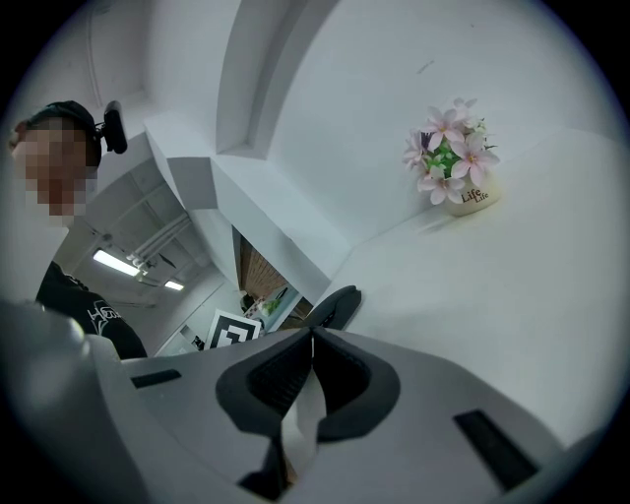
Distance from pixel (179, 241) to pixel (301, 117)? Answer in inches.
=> Somewhere around 152.5 inches.
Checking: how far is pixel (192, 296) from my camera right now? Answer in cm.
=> Somewhere near 407.4 centimetres.
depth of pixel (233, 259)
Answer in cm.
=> Around 183.2 centimetres.
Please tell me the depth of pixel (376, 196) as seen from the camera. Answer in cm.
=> Close to 43.8 centimetres.
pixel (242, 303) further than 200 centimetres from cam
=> Yes.
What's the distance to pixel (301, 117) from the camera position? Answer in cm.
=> I'd estimate 38.7 centimetres.
